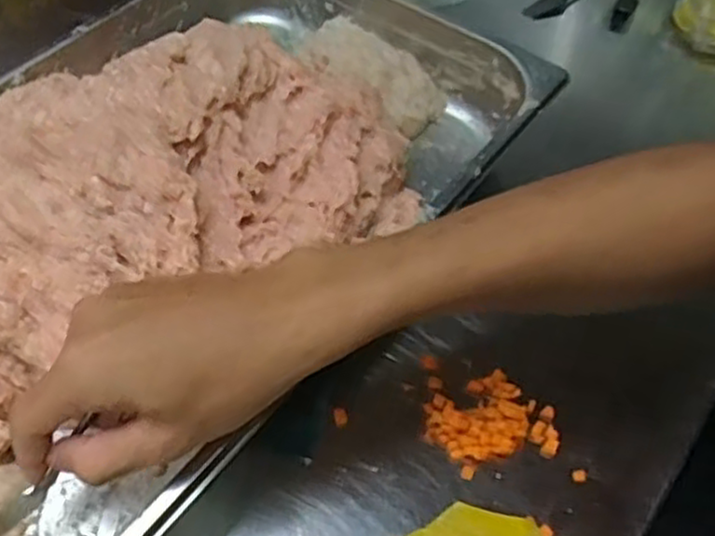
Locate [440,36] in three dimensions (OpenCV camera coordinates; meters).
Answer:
(0.066, -0.190, 0.602)

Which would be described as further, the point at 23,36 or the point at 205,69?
the point at 23,36

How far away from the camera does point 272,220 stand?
48.6cm

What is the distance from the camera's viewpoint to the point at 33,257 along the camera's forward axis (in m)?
0.400

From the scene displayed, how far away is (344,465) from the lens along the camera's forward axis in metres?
0.433

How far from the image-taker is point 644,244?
1.202 ft

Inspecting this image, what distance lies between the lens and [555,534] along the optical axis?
423 mm

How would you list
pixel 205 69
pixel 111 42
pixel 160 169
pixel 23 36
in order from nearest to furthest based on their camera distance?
1. pixel 160 169
2. pixel 205 69
3. pixel 111 42
4. pixel 23 36

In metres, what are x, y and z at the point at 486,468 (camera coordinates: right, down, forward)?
(0.073, 0.117, 0.441)

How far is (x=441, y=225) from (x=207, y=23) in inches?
11.78

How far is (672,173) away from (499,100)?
244mm

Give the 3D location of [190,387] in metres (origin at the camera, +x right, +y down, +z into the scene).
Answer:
(-0.072, 0.051, 0.308)

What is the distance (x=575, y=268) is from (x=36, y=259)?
29.0 cm

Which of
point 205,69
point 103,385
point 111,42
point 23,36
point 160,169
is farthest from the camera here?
point 23,36

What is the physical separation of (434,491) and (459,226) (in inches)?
6.51

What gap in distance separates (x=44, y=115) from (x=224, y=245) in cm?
15.2

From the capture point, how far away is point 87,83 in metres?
0.483

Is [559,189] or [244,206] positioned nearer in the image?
[559,189]

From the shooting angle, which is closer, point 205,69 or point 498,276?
point 498,276

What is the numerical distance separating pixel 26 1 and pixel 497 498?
0.656 metres

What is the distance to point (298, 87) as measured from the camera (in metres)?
0.528

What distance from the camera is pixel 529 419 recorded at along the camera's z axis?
466 mm

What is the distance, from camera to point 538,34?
743 millimetres
